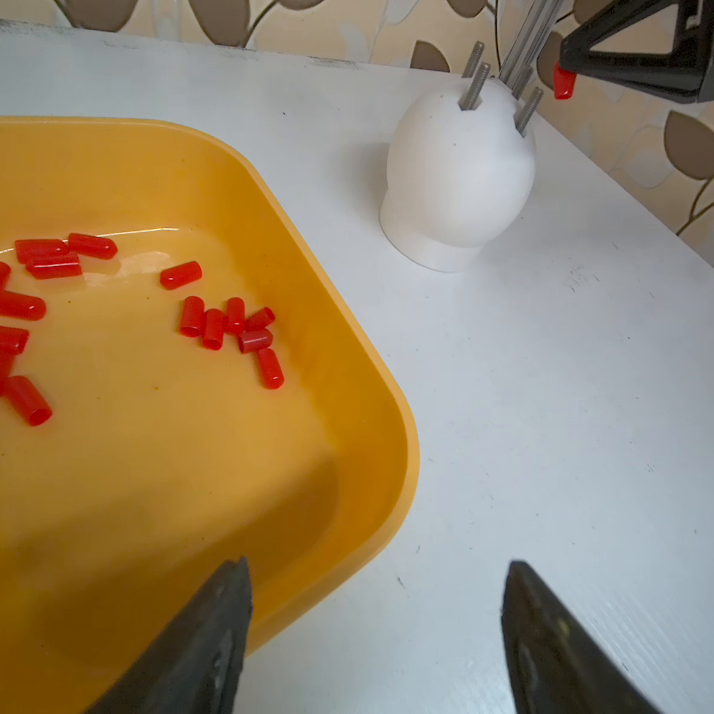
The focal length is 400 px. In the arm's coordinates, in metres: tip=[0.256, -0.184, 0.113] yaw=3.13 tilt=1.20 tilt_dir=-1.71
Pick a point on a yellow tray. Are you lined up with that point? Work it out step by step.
Yellow tray: at (22, 546)
Where the gripper would land if it went straight down: (298, 642)
Gap right in the image ≈ -0.112 m
Gap up in the image ≈ 0.025 m
Image right, in the arm's axes = (cos(yaw), sin(yaw)) = (cos(3.13), sin(3.13)) = (-1.000, 0.012)
Image up, in the arm's axes = (-sin(yaw), cos(yaw)) = (-0.012, -1.000)
Move = gap right × image right + gap up × image up = -0.112 × (-1.000, 0.012) + 0.025 × (-0.012, -1.000) = (0.112, -0.026) m
New position = tip + move = (0.256, -0.184) + (0.112, -0.026) = (0.368, -0.210) m
Length of the move = √(0.112² + (-0.026)²) = 0.115 m
Lined up (within 0.02 m)? 0.115 ≥ 0.02, so no
